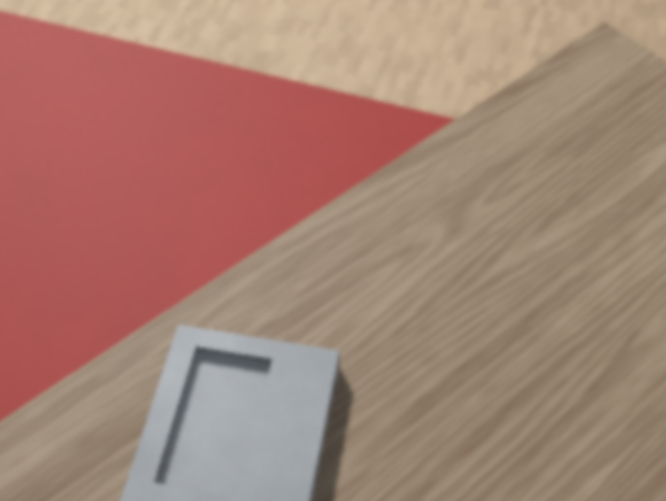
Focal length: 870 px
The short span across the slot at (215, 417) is 1 inch.
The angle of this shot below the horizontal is 53°.
